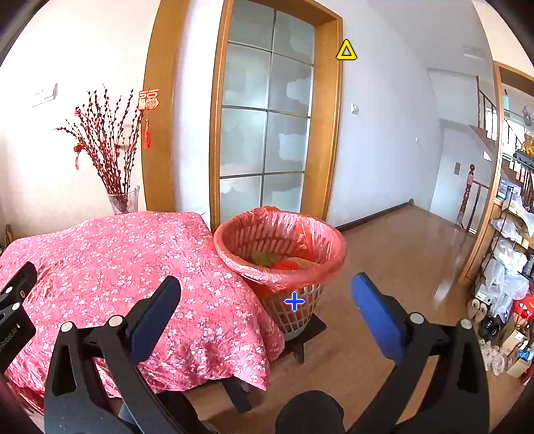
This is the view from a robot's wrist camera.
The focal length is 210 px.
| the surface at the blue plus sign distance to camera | 38cm |
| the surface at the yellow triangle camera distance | 123cm |
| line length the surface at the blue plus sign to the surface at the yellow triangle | 193cm |
